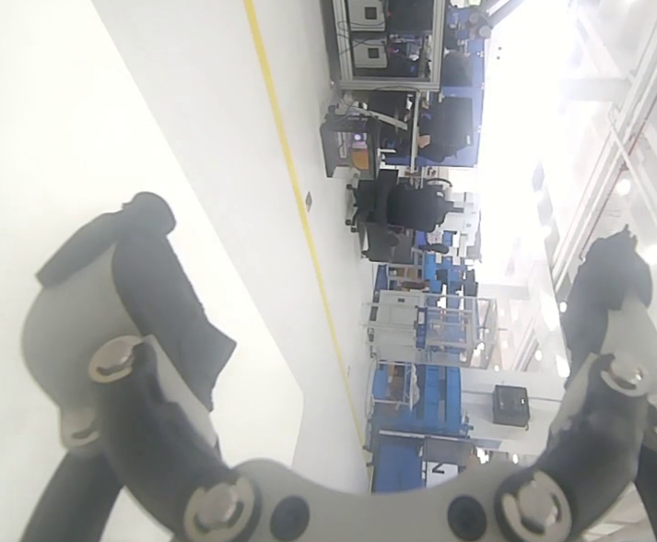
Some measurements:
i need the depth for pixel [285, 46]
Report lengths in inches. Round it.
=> Estimated at 93 inches.
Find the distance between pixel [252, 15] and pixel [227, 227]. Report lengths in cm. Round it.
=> Straight line: 105 centimeters.
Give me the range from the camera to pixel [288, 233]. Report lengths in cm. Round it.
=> The camera is 278 centimeters from pixel [288, 233].
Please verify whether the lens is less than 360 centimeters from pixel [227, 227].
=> Yes.
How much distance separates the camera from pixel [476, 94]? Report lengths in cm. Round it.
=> Estimated at 331 centimeters.
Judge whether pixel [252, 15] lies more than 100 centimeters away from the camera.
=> Yes.
